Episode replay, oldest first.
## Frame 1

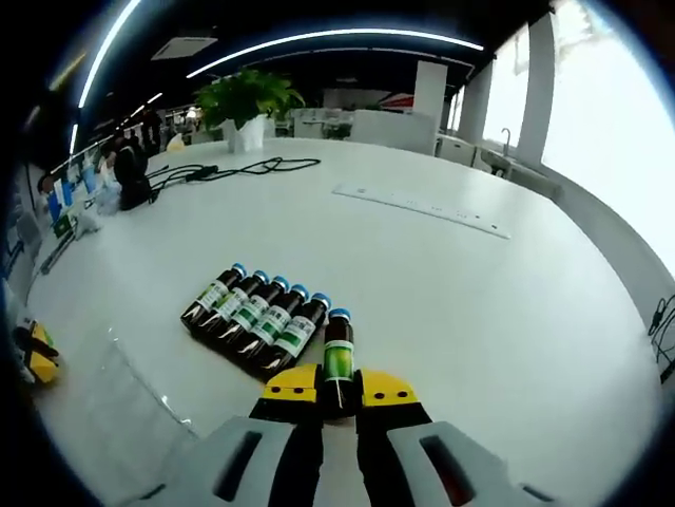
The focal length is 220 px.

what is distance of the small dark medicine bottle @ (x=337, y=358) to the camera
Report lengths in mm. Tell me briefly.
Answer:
The small dark medicine bottle @ (x=337, y=358) sits 104 mm from the camera.
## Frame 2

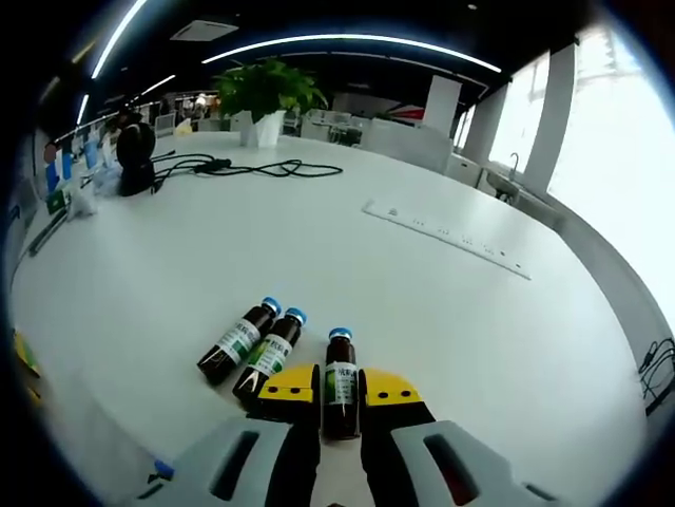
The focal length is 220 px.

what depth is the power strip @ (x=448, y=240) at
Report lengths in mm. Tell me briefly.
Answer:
From where the picture was taken, the power strip @ (x=448, y=240) is about 308 mm away.
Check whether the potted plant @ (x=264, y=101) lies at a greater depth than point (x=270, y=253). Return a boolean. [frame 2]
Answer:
true
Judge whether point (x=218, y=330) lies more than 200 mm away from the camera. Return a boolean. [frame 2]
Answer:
false
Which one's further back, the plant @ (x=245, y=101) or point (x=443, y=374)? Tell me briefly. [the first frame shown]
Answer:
Comparing the plant @ (x=245, y=101) with point (x=443, y=374), the object at greater depth is the plant @ (x=245, y=101).
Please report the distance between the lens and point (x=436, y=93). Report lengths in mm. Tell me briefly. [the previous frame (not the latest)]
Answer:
Measured from the camera, point (x=436, y=93) is 3801 mm away.
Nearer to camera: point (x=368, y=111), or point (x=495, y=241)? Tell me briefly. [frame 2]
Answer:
Between point (x=368, y=111) and point (x=495, y=241), the one closer to the camera is point (x=495, y=241).
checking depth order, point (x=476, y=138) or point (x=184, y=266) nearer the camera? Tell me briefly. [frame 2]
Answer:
Between point (x=476, y=138) and point (x=184, y=266), the lens is nearest to point (x=184, y=266).
